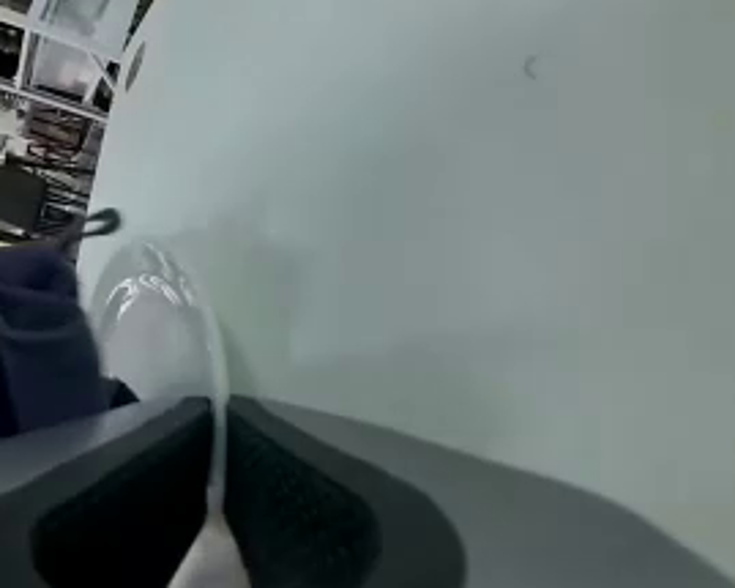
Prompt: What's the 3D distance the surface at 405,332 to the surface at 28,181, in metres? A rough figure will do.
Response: Roughly 2.89 m

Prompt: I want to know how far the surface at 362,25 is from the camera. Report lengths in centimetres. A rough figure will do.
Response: Roughly 13 cm

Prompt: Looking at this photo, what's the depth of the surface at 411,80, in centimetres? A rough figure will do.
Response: Roughly 12 cm

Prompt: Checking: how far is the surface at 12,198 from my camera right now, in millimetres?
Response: Roughly 1881 mm

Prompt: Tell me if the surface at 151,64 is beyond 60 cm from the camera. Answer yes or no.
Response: No

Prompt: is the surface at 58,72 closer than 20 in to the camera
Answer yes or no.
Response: No

